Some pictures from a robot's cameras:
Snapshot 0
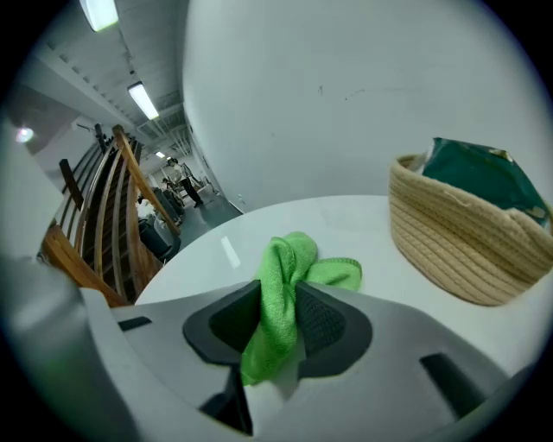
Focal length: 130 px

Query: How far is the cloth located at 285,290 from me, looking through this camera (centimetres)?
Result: about 10.0 cm
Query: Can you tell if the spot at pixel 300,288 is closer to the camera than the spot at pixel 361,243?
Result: yes
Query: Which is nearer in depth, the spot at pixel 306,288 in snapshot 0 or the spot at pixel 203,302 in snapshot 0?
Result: the spot at pixel 203,302 in snapshot 0
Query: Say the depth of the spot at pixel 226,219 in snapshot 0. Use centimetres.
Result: about 211.1 cm
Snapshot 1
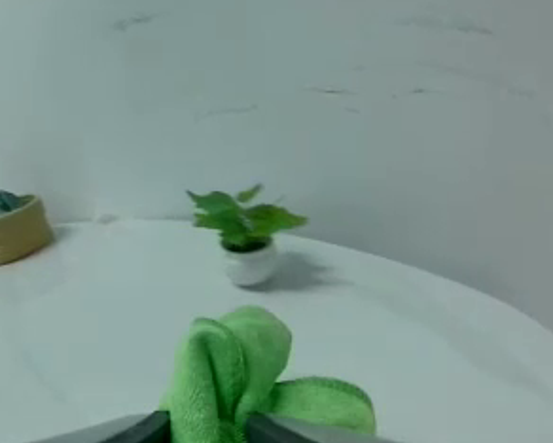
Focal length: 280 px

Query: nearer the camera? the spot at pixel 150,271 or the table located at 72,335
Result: the table located at 72,335
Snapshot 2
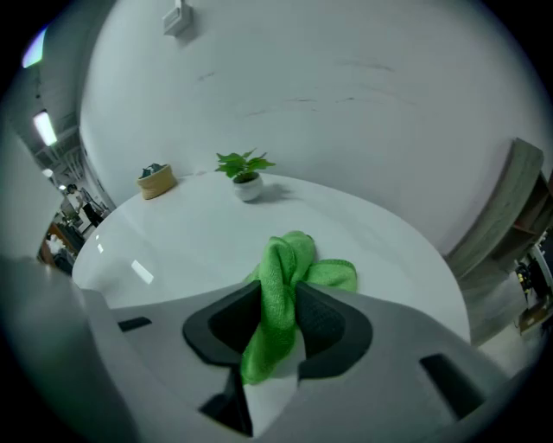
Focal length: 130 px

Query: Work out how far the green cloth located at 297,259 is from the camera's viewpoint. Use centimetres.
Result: about 11.8 cm
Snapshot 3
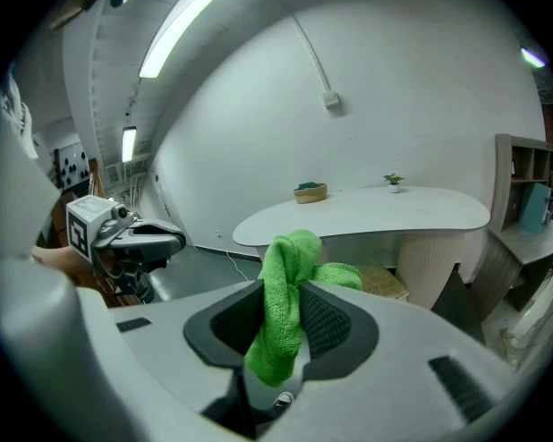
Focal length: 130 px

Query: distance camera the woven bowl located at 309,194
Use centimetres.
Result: about 77.3 cm
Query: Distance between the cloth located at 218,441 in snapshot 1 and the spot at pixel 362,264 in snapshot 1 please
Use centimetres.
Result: about 27.5 cm
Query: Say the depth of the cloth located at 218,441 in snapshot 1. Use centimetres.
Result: about 8.2 cm
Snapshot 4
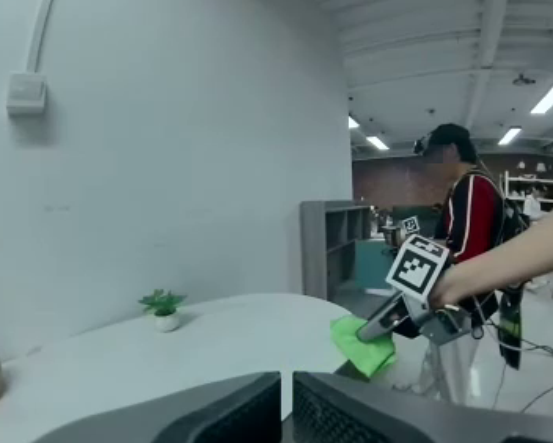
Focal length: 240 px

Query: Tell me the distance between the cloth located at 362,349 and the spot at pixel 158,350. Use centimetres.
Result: about 40.4 cm
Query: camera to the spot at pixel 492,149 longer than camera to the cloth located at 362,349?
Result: yes
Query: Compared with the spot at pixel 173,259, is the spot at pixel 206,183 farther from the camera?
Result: yes
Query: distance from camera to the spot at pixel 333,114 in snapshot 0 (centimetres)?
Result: about 23.1 cm
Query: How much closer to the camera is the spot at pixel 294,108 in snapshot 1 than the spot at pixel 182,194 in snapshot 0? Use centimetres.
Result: 294.4 cm
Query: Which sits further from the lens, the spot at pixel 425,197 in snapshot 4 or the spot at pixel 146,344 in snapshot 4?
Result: the spot at pixel 425,197 in snapshot 4
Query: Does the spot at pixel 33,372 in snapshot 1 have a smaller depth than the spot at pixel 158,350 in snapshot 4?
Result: yes
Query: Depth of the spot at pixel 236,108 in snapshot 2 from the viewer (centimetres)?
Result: about 28.6 cm
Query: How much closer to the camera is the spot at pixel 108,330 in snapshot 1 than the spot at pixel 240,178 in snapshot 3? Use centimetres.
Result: 101.7 cm
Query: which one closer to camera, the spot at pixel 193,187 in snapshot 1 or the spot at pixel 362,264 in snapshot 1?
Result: the spot at pixel 362,264 in snapshot 1
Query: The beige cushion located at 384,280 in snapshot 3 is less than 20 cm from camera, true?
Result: no
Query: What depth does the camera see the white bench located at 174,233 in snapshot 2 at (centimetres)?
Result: about 21.6 cm
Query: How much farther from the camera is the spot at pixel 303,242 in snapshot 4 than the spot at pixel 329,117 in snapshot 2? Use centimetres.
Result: 104.9 cm
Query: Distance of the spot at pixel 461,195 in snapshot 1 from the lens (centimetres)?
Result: about 39.5 cm
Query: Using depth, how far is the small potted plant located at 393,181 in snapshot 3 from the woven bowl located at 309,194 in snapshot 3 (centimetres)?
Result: about 45.9 cm
